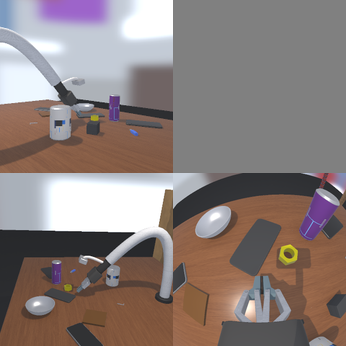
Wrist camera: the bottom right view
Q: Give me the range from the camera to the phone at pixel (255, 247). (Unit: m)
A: ~0.196 meters
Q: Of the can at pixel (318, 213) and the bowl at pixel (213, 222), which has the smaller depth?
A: the can
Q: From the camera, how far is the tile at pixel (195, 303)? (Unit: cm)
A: ~16.0 centimeters
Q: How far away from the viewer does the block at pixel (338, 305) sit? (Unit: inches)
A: ~4.1 inches
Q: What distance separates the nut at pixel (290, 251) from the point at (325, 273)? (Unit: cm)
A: ~11.5 centimeters
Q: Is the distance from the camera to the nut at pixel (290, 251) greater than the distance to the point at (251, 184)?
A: no
